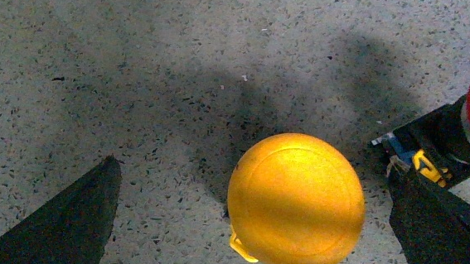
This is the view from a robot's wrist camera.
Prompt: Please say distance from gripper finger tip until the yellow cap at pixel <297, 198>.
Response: 1.9 centimeters

